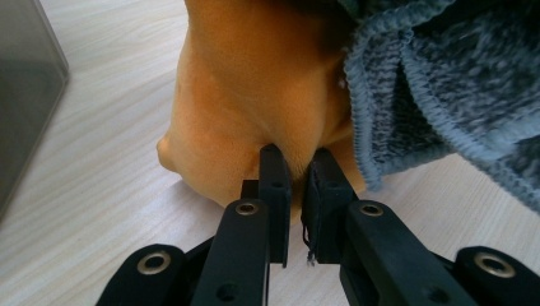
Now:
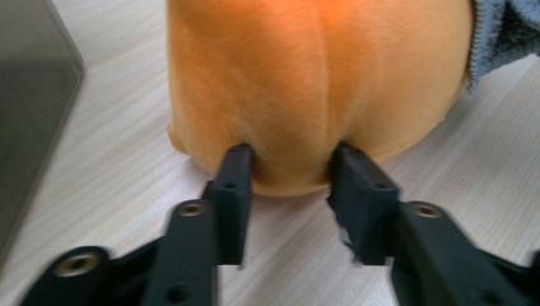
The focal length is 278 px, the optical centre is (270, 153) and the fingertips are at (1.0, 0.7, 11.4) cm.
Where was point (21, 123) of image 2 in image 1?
[2, 127]
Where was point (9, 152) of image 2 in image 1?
out of view
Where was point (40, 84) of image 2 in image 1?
[24, 89]
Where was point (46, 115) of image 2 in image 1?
[28, 118]
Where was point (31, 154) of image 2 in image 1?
[10, 159]
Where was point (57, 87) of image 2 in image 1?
[41, 90]
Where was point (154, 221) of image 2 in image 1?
[133, 230]
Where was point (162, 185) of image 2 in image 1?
[142, 196]
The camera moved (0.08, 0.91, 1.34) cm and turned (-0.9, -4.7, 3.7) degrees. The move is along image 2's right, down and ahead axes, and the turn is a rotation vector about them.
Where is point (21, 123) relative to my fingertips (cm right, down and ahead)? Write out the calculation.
In image 1: (2, 127)
Lens distortion: small, but the shift is too small to rely on once the turn is undone
Estimated depth ≈ 14.3 cm
Right of the camera ≈ -13.0 cm
Down from the camera ≈ -1.6 cm
From the fingertips = (right, down, depth) - fingertips = (-13.0, -1.6, 14.3) - (1.0, 0.7, 11.4) = (-14.0, -2.3, 2.9) cm
Between the fingers? no
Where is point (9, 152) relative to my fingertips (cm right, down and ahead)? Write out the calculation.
In image 1: out of view, so can't triangulate
Estimated depth ≈ 13.7 cm
Right of the camera = (x - centre x) * depth / focal length = (9 - 270) * 13.7 / 278 = -12.9 cm
Down from the camera = (y - centre y) * depth / focal length = (152 - 153) * 13.7 / 278 = 0.0 cm
From the fingertips = (right, down, depth) - fingertips = (-12.9, 0.0, 13.7) - (1.0, 0.7, 11.4) = (-13.9, -0.7, 2.3) cm
Between the fingers? no
